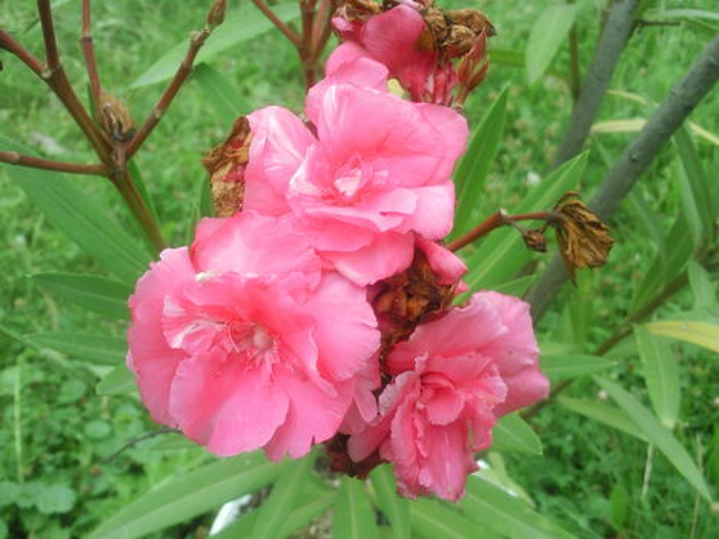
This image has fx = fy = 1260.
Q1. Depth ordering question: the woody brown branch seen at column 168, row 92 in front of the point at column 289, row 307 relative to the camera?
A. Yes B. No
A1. B. No

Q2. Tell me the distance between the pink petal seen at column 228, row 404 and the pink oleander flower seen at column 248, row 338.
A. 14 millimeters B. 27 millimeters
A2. A. 14 millimeters

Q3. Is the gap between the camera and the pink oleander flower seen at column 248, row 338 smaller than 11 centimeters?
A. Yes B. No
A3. B. No

